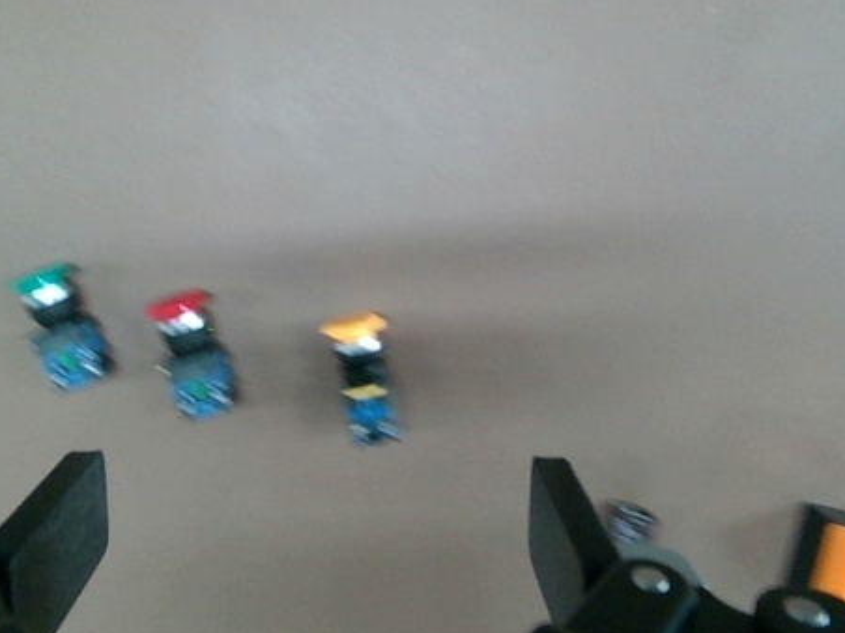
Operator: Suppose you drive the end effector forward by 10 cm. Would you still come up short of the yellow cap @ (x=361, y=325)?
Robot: yes
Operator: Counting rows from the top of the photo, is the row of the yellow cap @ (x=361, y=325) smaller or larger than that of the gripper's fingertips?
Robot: The row number is smaller for the yellow cap @ (x=361, y=325).
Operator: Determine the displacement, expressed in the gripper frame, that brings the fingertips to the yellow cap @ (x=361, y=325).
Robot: Move 0.6 cm right, 4.7 cm down and 29.4 cm forward.
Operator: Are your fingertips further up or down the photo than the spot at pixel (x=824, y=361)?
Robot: In the photo, the fingertips appear further down.
